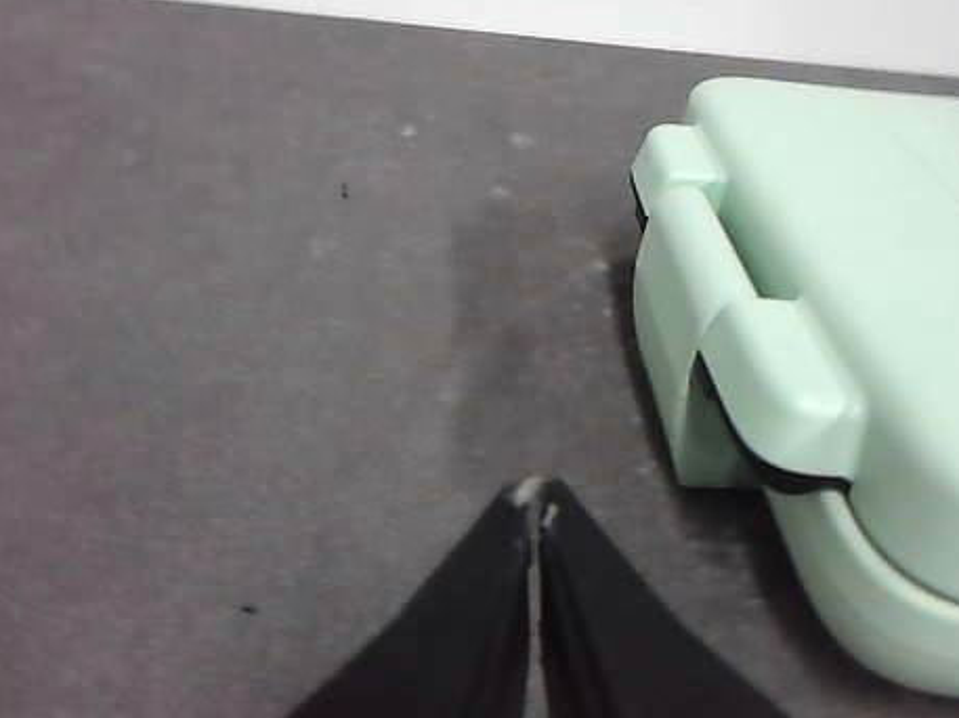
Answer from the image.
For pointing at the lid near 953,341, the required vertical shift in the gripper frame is down.
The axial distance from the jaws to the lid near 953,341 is 4.6 inches.
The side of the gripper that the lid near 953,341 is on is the right.
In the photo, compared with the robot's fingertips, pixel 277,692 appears lower.
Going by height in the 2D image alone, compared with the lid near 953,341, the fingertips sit lower.
